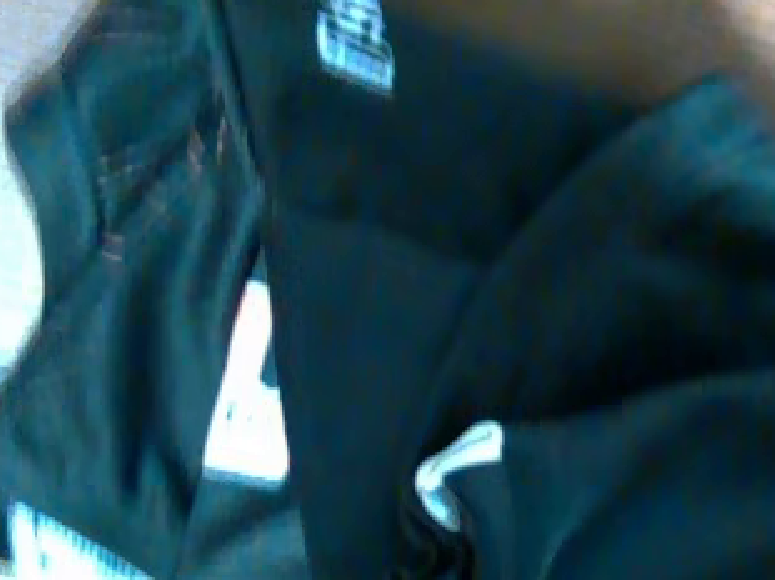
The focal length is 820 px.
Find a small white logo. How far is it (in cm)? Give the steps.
Position in the image: (353, 48)
Edge pixels: (318, 24), (380, 17)
Apparent size = √((380 − 318)² + (24 − 17)²) = 62 px
Real size ≈ 1.4 cm
Depth = focal length × real size ÷ apparent size = 820 × 1.4 ÷ 62 = 18.5 cm
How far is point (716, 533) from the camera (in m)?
0.199
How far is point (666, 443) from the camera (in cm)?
19.6
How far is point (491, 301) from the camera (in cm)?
18.9
